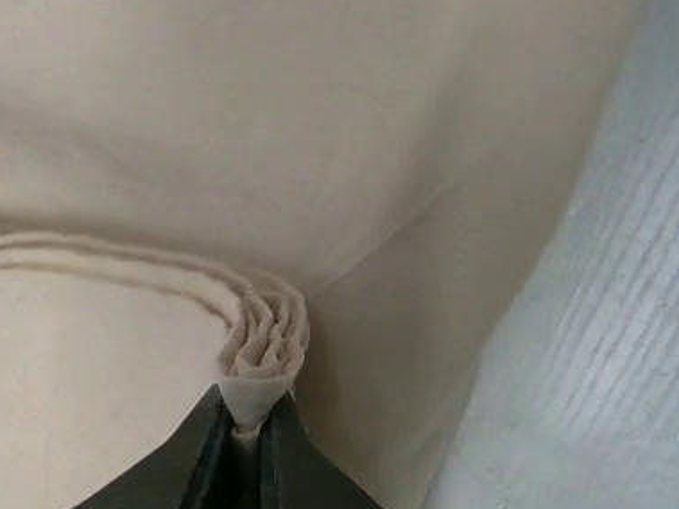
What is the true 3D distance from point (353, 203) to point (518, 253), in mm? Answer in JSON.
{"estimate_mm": 48}
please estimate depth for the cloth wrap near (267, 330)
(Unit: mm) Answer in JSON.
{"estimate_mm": 196}
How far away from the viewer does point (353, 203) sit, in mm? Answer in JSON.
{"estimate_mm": 207}
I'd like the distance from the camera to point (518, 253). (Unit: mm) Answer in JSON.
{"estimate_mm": 201}
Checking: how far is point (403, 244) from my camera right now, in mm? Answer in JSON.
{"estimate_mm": 207}
